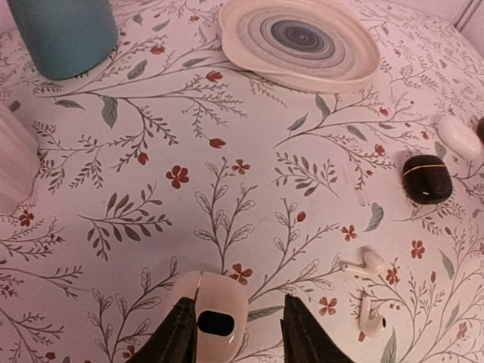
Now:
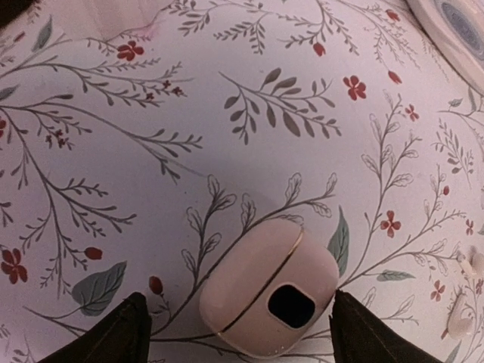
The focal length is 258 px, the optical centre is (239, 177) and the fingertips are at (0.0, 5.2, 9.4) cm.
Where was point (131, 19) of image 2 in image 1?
[17, 196]
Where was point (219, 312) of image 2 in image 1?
out of view
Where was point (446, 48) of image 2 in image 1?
[272, 77]
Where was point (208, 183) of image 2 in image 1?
[93, 294]
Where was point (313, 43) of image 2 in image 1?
[137, 155]
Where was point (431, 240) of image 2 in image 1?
[296, 269]
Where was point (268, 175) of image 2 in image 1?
[127, 276]
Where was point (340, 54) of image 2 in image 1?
[161, 152]
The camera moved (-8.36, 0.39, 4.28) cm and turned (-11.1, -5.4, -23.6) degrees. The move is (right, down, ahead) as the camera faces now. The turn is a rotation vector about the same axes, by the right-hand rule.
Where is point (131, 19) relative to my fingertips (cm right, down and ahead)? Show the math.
Match in image 1: (17, 196)
Lens distortion: too large to triangulate
Estimated depth ≈ 11.2 cm
Right of the camera ≈ -5.7 cm
Down from the camera ≈ -8.5 cm
Offset = (right, down, depth) - fingertips = (-5.7, -8.5, 11.2) - (0.0, 5.2, 9.4) = (-5.7, -13.7, 1.8) cm
Between the fingers? no
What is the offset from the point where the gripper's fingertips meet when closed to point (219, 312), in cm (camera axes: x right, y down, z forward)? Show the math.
Match in image 1: out of view, so can't triangulate
Estimated depth ≈ 8.5 cm
Right of the camera ≈ -0.7 cm
Down from the camera ≈ 4.9 cm
Offset = (right, down, depth) - fingertips = (-0.7, 4.9, 8.5) - (0.0, 5.2, 9.4) = (-0.7, -0.3, -0.9) cm
Between the fingers? yes
